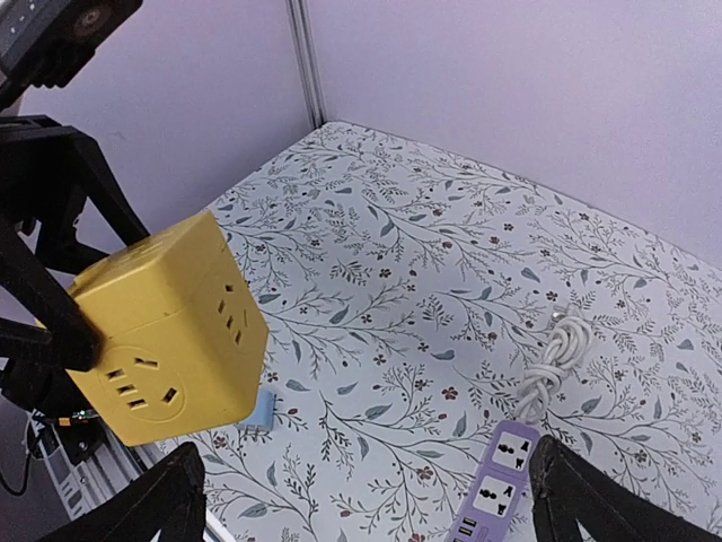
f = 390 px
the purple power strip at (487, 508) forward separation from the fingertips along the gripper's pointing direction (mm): 114
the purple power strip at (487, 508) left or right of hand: right
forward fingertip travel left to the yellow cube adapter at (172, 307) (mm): 19
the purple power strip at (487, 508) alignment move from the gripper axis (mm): 116 right and 240 down
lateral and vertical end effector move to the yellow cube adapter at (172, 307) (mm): 52 left and 38 up
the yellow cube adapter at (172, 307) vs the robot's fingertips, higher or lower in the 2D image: higher
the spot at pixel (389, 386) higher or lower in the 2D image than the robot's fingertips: higher
